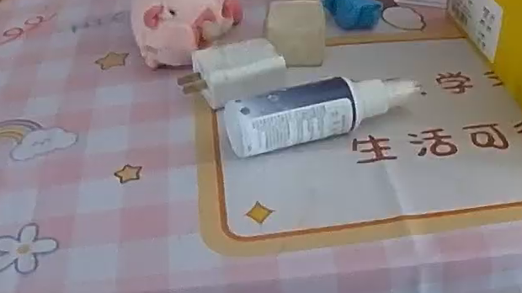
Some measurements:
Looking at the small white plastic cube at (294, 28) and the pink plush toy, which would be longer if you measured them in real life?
pink plush toy
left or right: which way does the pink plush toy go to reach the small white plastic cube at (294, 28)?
right
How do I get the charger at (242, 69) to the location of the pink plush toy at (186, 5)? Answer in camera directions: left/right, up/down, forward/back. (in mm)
left: 42, up: 52, forward: 19
